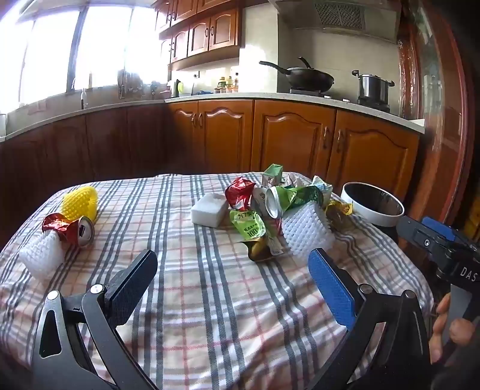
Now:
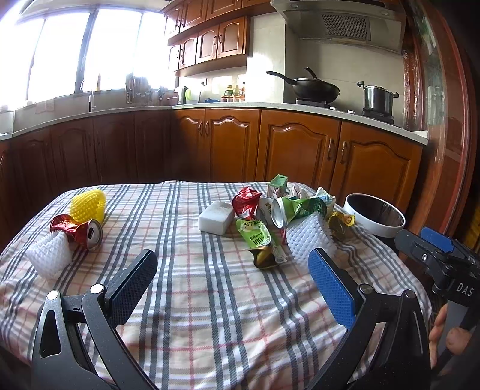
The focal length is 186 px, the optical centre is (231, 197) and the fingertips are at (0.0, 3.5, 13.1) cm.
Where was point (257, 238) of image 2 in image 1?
[252, 230]
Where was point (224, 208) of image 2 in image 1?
[217, 199]
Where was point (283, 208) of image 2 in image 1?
[277, 197]
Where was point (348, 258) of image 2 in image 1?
[347, 248]
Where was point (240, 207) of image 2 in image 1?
[233, 197]
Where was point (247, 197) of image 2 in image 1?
[240, 187]
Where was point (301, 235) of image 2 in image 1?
[297, 225]
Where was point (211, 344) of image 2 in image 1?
[205, 342]
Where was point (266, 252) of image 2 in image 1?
[261, 244]
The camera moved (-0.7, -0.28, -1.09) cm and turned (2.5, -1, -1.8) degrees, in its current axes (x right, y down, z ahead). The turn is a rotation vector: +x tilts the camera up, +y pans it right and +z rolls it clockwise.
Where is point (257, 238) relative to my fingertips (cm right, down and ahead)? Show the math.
Same point in image 1: (252, 230)
Lens distortion: small
With the camera's turn undone = (252, 230) rotated by (-2.5, 1, 1.8) degrees = (254, 239)
Disparity in x = 254 - 257 = -3 px, too small to triangulate
Depth by eye: about 29.4 cm
Right of the camera: about 4.3 cm
Down from the camera: about 6.7 cm
Offset = (right, down, depth) - fingertips = (4.3, 6.7, 29.4) - (0.0, 3.5, 13.1) = (4.3, 3.2, 16.3) cm
Between the fingers? no
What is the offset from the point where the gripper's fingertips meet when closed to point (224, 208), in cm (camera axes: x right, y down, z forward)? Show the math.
Same point in image 1: (217, 199)
Lens distortion: small
With the camera's turn undone = (217, 199) rotated by (-2.5, 1, 1.8) degrees = (220, 207)
Disparity in x = 220 - 224 = -4 px, too small to triangulate
Depth by eye: about 35.3 cm
Right of the camera = (x - centre x) * depth / focal length = (224 - 231) * 35.3 / 186 = -1.3 cm
Down from the camera = (y - centre y) * depth / focal length = (208 - 197) * 35.3 / 186 = 2.1 cm
Offset = (right, down, depth) - fingertips = (-1.3, 2.1, 35.3) - (0.0, 3.5, 13.1) = (-1.3, -1.4, 22.2) cm
Between the fingers? no
